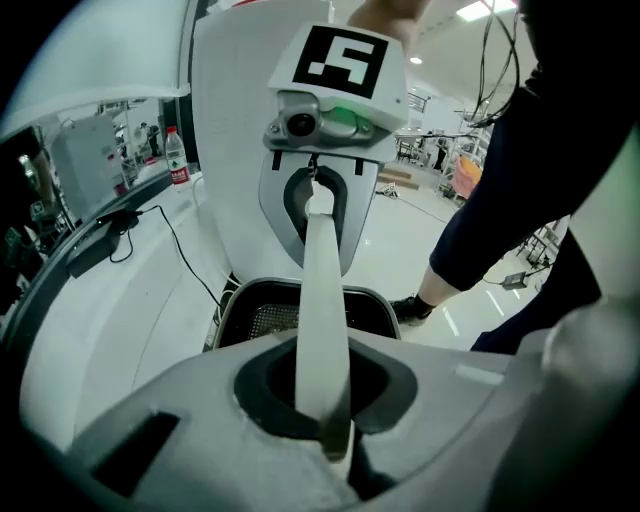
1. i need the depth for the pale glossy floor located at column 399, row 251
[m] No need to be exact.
0.90
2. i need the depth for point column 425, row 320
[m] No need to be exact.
0.51
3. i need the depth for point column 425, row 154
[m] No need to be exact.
3.85
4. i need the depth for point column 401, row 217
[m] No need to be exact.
1.30
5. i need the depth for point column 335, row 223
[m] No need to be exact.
0.12
